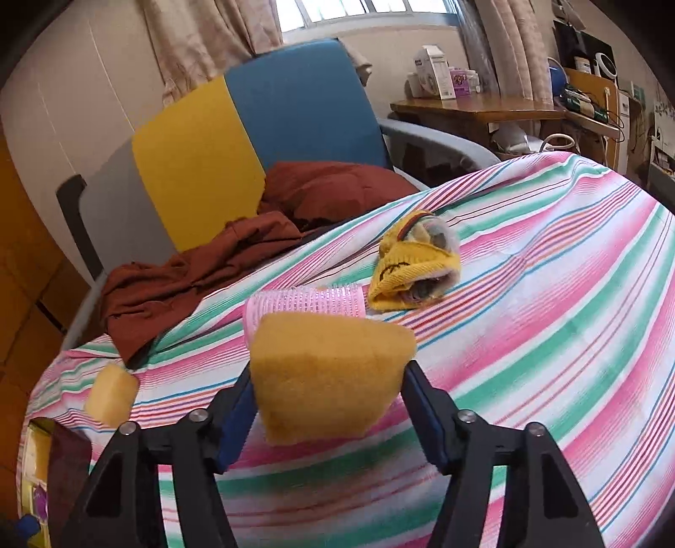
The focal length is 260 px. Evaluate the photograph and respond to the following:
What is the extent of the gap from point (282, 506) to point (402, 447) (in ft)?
0.248

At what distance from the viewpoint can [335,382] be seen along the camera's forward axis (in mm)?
99

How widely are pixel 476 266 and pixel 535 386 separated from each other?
105 millimetres

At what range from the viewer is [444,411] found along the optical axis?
2.92 inches

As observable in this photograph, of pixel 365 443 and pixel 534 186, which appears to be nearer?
pixel 365 443

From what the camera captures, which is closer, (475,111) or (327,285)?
(327,285)

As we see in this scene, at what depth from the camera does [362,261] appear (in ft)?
0.740

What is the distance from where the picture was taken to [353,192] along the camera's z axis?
399 mm

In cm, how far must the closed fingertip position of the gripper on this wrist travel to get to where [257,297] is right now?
5.5

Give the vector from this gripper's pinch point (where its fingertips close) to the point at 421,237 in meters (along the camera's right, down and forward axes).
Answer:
(0.056, -0.073, 0.027)

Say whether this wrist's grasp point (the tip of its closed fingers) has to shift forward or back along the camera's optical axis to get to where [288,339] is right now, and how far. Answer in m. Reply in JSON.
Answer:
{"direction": "back", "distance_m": 0.030}

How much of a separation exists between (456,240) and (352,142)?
659 millimetres

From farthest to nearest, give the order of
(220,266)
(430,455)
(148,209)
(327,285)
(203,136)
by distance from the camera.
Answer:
1. (148,209)
2. (203,136)
3. (220,266)
4. (327,285)
5. (430,455)

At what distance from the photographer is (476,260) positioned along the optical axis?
0.608 feet

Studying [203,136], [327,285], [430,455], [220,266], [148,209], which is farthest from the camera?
[148,209]

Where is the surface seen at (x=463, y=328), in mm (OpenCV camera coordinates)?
(85, 22, 151)

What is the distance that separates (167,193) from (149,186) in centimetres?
8.0

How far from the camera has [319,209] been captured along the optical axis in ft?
1.299

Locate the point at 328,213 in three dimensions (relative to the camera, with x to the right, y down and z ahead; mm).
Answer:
(-4, -127, 392)

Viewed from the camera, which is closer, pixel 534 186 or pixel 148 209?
pixel 534 186

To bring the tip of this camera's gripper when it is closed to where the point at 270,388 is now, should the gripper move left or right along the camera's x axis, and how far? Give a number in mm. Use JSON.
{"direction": "left", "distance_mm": 26}

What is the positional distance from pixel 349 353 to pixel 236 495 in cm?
12.1

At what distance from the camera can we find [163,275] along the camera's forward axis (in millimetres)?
263

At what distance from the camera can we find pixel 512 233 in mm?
188

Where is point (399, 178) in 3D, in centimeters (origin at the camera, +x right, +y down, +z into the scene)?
(13.1, -22.4, 45.6)

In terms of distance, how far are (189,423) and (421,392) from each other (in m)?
0.081

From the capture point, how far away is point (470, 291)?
0.168 m
